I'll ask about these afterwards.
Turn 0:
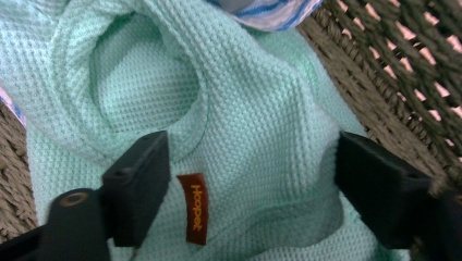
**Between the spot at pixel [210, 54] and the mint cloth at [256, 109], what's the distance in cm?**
2.3cm

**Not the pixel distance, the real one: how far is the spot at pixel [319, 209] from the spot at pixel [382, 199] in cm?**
2.0cm

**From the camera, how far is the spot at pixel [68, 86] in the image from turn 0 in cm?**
8.2cm

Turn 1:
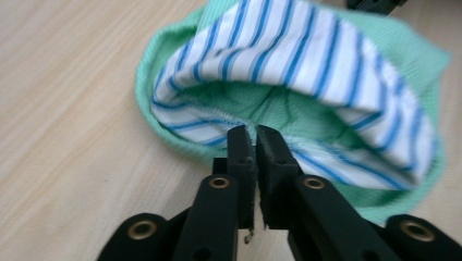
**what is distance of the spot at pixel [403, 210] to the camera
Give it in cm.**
9.8cm

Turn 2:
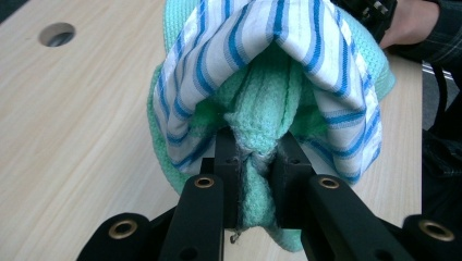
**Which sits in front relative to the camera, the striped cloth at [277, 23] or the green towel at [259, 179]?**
The striped cloth

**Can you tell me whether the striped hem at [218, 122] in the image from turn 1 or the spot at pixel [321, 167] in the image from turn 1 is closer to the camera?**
The spot at pixel [321, 167] in the image from turn 1

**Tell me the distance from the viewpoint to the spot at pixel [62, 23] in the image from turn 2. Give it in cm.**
35.2cm

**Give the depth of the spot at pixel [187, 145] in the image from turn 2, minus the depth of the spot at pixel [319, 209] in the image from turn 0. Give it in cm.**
2.5cm

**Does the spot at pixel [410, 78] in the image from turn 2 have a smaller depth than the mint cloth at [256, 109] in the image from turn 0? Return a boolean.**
False

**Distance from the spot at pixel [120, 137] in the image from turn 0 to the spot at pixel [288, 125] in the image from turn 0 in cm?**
6.2cm

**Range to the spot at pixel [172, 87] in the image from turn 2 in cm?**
9.0cm

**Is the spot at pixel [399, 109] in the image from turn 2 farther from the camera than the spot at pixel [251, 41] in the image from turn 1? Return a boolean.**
True

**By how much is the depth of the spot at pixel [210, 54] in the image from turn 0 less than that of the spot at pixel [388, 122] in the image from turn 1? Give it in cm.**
2.2cm

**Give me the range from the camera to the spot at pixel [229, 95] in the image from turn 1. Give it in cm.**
12.2cm

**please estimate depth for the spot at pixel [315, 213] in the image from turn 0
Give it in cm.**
8.1cm

